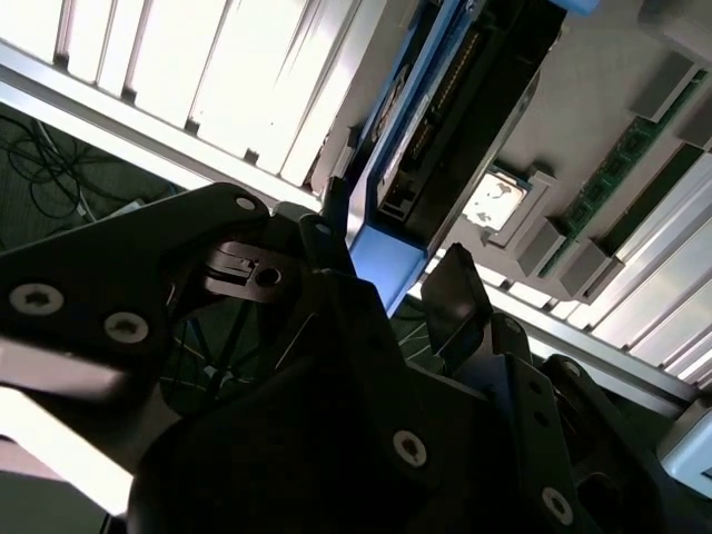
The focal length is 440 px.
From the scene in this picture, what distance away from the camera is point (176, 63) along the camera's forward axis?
0.828 ft

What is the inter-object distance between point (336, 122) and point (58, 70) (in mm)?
165

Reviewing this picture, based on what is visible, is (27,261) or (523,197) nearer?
(27,261)

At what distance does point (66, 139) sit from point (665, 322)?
51.53 inches

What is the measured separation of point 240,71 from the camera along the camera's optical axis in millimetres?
254

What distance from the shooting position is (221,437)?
0.062 m

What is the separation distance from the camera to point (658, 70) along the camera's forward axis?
23.9 centimetres

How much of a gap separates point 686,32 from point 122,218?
14.1cm

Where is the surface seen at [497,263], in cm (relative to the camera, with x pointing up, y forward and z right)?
(0.1, 30.3, 9.9)

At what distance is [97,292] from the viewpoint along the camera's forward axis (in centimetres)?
6.7

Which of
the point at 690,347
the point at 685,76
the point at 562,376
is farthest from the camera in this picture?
the point at 690,347

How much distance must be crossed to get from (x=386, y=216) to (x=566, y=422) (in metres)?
0.070

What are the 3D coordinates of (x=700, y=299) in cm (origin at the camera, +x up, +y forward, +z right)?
(-2.6, 32.2, 25.6)

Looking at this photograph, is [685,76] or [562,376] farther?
[685,76]

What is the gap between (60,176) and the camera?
116.7 centimetres

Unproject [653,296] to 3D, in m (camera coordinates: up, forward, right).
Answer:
(-0.023, 0.322, 0.221)

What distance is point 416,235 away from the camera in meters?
0.130

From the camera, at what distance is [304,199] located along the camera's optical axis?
29.2 centimetres

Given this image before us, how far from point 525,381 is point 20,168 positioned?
1.440 meters

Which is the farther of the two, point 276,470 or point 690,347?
point 690,347

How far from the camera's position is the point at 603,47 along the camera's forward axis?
0.237m

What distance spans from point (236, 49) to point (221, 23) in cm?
1.4

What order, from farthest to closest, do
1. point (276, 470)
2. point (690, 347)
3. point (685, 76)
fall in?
point (690, 347), point (685, 76), point (276, 470)
